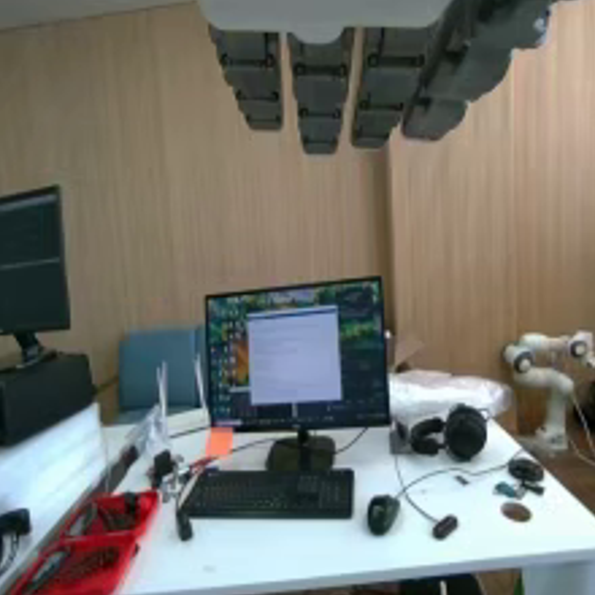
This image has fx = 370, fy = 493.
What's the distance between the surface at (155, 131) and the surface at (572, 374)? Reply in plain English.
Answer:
Roughly 11.1 ft in a straight line.
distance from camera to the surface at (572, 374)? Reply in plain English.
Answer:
Depth: 8.9 ft.
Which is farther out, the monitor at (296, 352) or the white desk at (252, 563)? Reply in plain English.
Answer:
It's the monitor.
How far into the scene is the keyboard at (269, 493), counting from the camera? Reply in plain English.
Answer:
3.2 ft or so.
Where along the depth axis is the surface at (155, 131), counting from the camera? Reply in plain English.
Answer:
About 9.0 ft.
